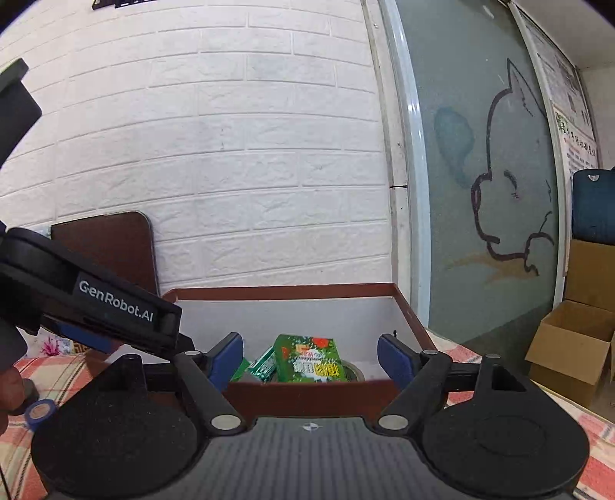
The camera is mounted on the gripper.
Please estimate how far the spot at <390, 358> lies from the spot at <547, 373>.
a) 199.2 cm
b) 138.5 cm
c) 96.3 cm
c
what depth is the spot at <547, 373> at
a) 65.3 cm
b) 118.6 cm
a
What depth would a depth sensor at the camera report for the spot at <514, 172>?
a) 564.4 cm
b) 71.9 cm
c) 142.8 cm
d) 283.9 cm
b
Give me the range from the camera to the spot at <495, 220>.
a) 15.4 cm
b) 69.7 cm
c) 7.2 cm
d) 32.8 cm
b
Depth-wise, which is further back, the spot at <412, 34> or the spot at <390, 358>?
a) the spot at <390, 358>
b) the spot at <412, 34>
b
